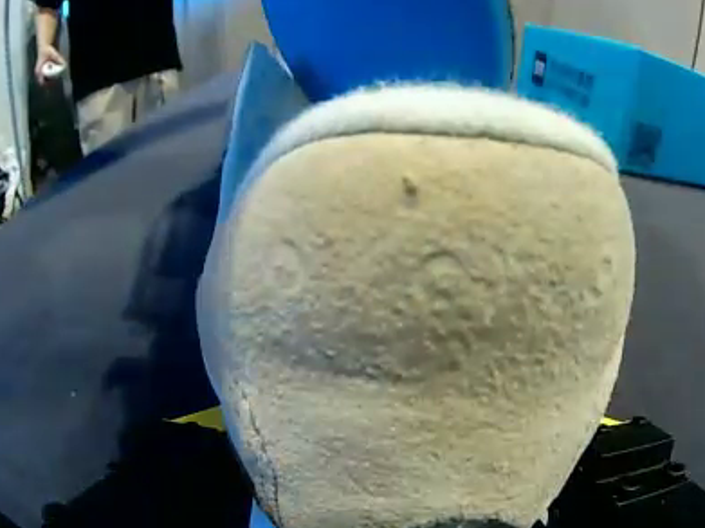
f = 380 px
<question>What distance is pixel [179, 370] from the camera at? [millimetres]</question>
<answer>152</answer>
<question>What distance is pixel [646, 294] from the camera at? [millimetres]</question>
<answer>179</answer>
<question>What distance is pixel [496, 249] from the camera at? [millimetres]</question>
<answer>43</answer>
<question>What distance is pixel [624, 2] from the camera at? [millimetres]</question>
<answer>1122</answer>
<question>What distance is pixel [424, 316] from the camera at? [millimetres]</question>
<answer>45</answer>
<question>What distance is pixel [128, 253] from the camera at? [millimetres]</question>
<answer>224</answer>
